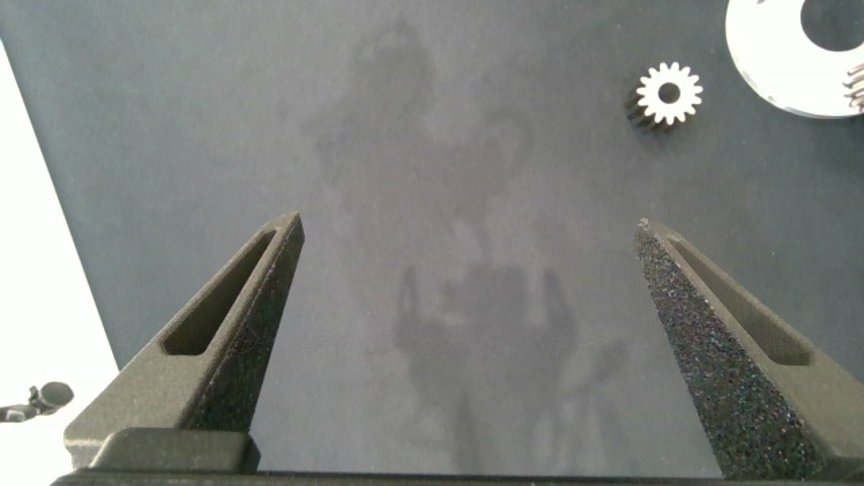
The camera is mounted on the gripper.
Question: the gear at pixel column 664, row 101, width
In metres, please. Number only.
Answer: 0.039

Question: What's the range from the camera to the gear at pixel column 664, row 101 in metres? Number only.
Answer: 0.303

